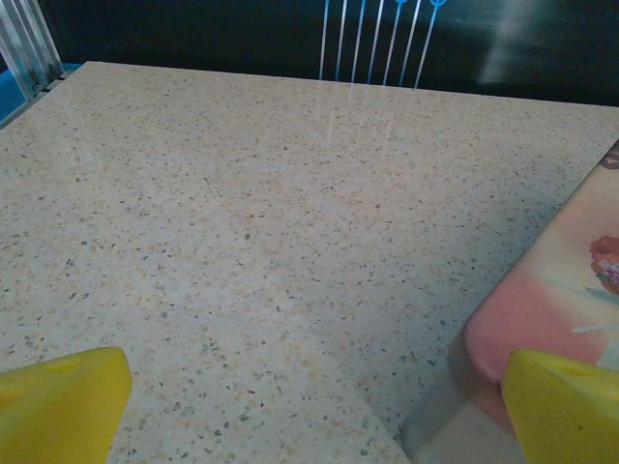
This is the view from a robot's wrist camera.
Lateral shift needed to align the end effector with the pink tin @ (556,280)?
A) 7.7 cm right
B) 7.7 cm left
A
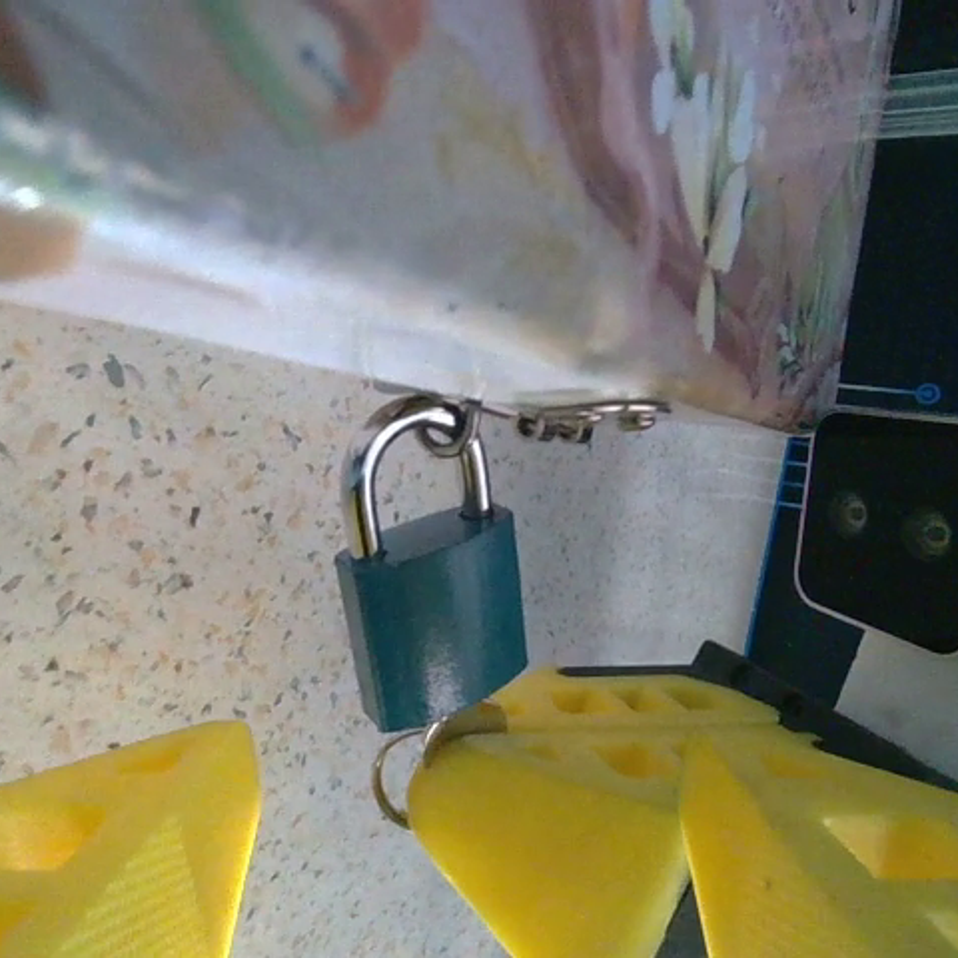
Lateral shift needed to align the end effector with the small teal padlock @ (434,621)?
0.4 cm left.
